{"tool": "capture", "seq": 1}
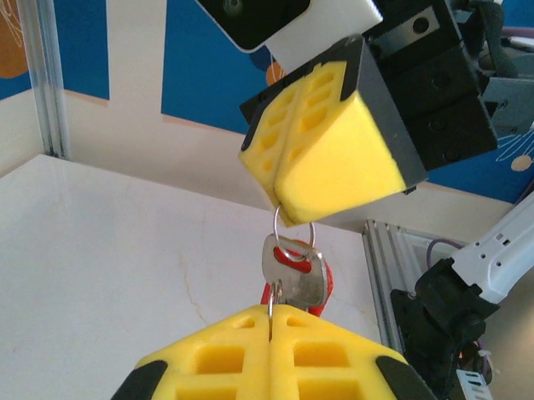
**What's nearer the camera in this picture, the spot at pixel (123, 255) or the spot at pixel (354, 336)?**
The spot at pixel (354, 336)

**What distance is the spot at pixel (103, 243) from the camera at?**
About 54.1 cm

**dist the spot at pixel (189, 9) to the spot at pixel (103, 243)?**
About 43.0 cm

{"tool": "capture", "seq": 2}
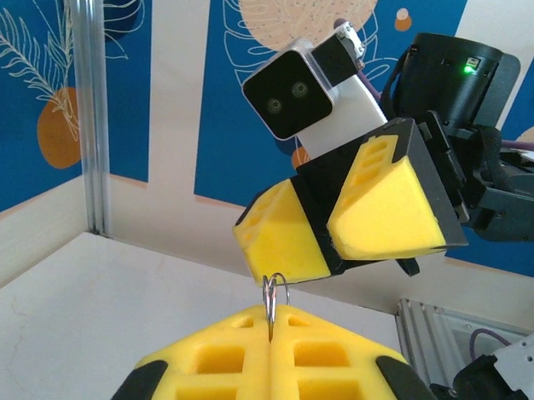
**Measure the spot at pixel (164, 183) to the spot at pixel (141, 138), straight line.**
About 11.0 cm

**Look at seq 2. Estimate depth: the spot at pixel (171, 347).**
About 6.9 cm

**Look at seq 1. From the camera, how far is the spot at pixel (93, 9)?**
About 60.4 cm

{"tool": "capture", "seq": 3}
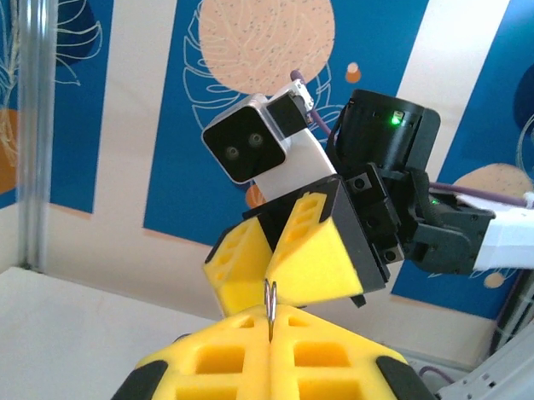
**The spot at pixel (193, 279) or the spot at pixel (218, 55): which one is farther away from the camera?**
The spot at pixel (193, 279)

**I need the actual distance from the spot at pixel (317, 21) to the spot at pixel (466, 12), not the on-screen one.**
About 24.4 cm

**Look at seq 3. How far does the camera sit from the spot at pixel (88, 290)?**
About 67.3 cm

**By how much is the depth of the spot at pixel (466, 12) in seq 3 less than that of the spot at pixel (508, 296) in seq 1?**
9.9 cm

